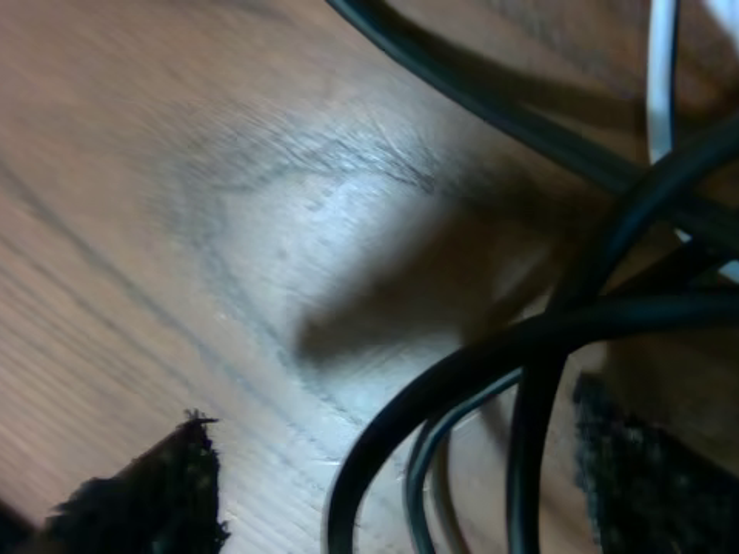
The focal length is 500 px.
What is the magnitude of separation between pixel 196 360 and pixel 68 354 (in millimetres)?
45

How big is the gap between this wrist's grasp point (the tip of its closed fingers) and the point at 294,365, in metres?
0.03

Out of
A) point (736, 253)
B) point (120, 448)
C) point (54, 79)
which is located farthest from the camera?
point (120, 448)

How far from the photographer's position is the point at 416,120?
0.09m

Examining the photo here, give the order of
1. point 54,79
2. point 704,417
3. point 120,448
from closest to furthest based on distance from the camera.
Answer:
point 704,417 → point 54,79 → point 120,448

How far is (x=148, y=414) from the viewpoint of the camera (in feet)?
0.46

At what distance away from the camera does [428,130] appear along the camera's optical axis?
8.6 cm

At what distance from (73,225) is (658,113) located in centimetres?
12.7

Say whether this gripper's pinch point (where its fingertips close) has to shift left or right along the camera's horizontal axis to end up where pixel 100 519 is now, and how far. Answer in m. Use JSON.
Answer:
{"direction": "left", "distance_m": 0.036}

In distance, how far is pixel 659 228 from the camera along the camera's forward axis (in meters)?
0.08

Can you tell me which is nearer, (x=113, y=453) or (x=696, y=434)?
(x=696, y=434)

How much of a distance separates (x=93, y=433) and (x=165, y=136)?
0.10 metres

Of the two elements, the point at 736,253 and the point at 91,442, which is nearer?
the point at 736,253

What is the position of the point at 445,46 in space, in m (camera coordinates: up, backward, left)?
(0.037, -0.080, -0.012)

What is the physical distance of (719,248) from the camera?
64 mm

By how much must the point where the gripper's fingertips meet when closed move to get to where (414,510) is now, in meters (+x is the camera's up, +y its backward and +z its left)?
(-0.020, -0.021, -0.009)

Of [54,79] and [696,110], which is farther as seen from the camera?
[54,79]

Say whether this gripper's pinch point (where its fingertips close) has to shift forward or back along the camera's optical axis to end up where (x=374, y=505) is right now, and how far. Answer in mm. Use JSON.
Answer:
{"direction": "forward", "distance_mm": 27}

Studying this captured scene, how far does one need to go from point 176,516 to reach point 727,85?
106 mm

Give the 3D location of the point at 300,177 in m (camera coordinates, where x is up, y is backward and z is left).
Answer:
(0.019, -0.097, 0.013)

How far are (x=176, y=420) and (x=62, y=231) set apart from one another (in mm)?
57

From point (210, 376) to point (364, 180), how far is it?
66mm

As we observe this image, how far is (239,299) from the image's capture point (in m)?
0.11

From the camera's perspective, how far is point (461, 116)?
8.3 cm

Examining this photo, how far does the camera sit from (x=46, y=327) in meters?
0.14

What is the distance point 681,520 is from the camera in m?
0.06

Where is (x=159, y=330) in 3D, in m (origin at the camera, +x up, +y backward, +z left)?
(-0.013, -0.126, 0.053)
